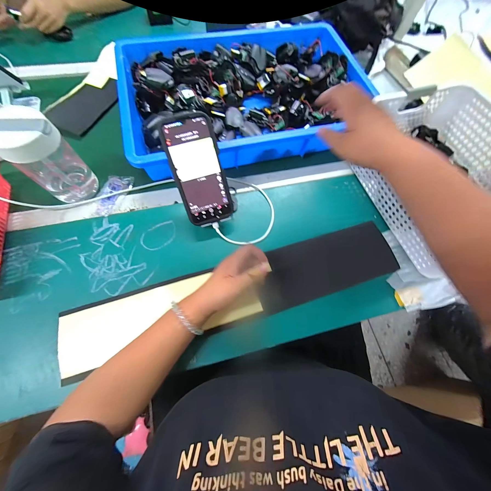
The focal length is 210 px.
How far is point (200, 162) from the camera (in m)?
0.352
